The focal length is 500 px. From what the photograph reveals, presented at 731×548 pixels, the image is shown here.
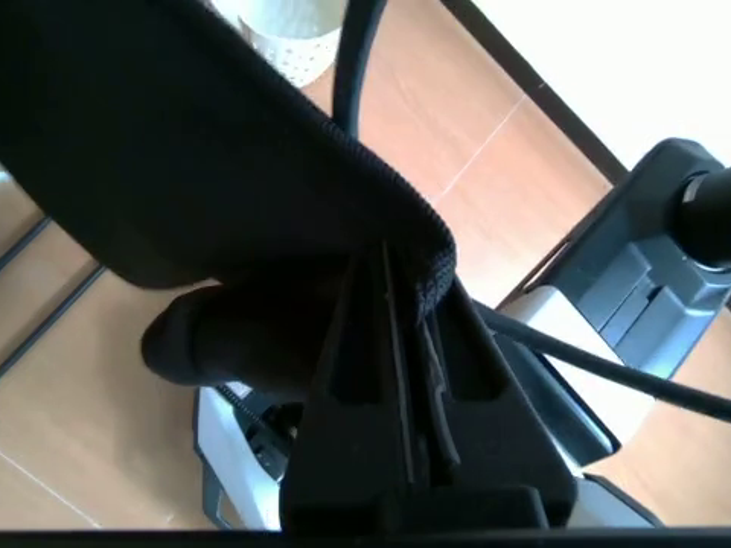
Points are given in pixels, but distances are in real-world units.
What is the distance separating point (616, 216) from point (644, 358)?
0.404 feet

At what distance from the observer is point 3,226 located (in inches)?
44.86

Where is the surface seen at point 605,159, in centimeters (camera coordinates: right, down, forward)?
(73.7, -35.4, 154.0)

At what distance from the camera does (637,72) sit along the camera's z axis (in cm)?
130.2

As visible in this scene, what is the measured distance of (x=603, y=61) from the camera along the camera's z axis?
1339 millimetres

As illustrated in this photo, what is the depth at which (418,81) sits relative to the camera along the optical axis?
4.825 ft

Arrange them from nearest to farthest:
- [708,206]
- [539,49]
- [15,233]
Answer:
[708,206]
[15,233]
[539,49]

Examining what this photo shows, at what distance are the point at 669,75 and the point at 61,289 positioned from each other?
1566 mm

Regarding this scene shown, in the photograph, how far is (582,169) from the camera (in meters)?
1.56

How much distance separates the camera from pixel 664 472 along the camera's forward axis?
1.66 meters

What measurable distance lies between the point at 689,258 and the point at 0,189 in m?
1.35

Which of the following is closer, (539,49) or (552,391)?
(552,391)

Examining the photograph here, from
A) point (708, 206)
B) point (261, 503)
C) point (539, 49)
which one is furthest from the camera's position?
point (539, 49)

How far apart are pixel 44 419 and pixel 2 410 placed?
89 mm

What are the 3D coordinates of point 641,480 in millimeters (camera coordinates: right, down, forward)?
(901, 674, 1630)

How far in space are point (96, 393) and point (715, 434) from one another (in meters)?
1.94

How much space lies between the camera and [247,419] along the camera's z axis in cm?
99.0

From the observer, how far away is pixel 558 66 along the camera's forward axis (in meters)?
1.44

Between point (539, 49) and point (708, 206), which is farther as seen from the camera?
point (539, 49)

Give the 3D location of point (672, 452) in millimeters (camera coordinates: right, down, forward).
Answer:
(1032, 602, 1681)

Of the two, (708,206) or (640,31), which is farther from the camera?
(640,31)

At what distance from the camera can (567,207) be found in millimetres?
1526

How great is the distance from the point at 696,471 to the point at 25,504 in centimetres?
197.4
